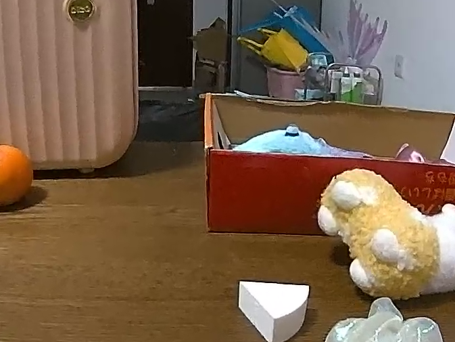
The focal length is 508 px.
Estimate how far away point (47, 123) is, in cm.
49.1
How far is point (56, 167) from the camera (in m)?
0.520
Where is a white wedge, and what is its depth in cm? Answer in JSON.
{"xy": [273, 308], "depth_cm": 28.4}
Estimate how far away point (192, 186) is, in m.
0.502
